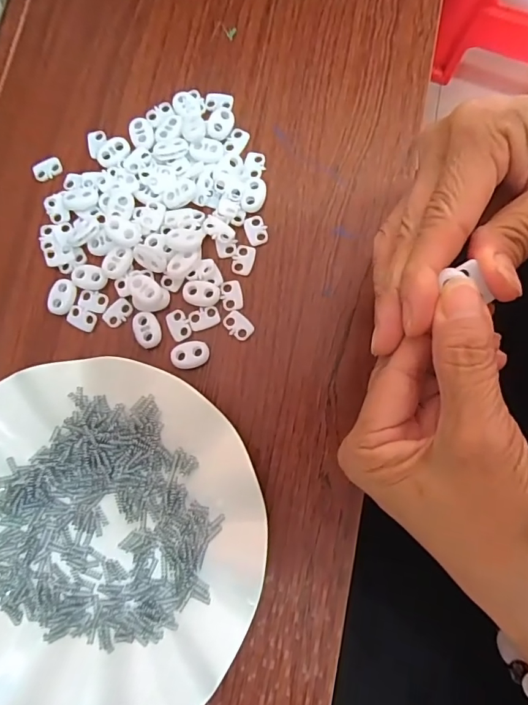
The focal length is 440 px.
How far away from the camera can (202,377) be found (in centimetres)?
26.6

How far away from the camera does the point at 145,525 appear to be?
24.8 centimetres

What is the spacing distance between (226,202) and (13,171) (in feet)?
0.488

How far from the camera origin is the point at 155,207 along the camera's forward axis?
0.282 m

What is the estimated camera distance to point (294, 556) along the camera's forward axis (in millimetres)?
248

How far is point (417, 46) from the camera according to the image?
0.966ft

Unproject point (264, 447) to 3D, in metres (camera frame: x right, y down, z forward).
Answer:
(0.000, 0.056, 0.260)

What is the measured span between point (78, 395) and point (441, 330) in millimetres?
196

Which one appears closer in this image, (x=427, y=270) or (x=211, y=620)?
(x=427, y=270)

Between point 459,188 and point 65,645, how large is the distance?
291 mm

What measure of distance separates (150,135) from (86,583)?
0.900ft

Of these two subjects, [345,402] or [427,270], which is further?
[345,402]

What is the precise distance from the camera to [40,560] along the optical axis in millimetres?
250

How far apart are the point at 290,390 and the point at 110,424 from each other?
4.11 inches

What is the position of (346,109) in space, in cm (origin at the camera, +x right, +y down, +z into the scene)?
(5.3, -15.7, 28.8)

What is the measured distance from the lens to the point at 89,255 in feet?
0.927

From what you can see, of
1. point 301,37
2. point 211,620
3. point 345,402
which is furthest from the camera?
point 301,37

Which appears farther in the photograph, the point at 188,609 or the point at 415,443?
the point at 188,609

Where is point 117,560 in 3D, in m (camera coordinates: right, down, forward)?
(-0.081, 0.116, 0.247)

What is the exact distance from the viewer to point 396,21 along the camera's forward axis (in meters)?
0.298

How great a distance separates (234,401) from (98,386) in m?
0.077

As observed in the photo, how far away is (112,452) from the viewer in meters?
0.251

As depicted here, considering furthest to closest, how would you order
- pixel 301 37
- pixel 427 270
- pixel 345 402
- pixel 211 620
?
pixel 301 37
pixel 345 402
pixel 211 620
pixel 427 270
